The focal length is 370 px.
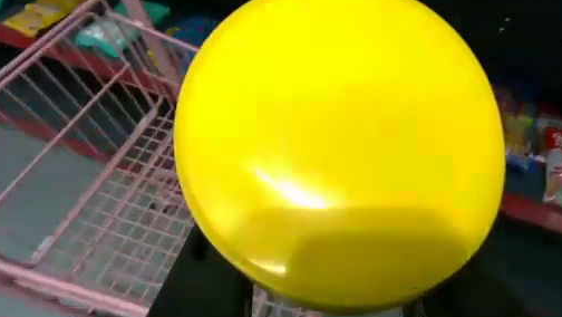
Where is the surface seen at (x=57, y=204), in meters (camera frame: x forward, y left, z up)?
(1.213, 0.741, -0.154)

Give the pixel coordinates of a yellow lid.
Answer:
[338, 136]

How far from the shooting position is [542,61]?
718mm

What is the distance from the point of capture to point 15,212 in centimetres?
121.1

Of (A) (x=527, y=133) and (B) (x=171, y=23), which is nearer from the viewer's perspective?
(A) (x=527, y=133)

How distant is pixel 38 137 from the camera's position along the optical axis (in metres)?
1.241

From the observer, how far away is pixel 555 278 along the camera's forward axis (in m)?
0.929

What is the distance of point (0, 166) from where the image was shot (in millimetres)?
1305

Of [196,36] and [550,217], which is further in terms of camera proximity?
[196,36]

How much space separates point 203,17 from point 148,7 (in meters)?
0.136

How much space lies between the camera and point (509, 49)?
2.374ft

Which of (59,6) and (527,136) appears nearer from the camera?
(527,136)

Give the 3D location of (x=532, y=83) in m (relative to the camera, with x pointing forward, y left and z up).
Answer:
(0.756, -0.542, 0.162)

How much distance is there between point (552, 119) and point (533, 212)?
0.728ft

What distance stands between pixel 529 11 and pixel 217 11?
675 mm

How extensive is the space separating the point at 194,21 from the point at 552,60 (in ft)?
2.557

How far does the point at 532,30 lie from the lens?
681 mm

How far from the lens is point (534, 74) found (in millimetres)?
742
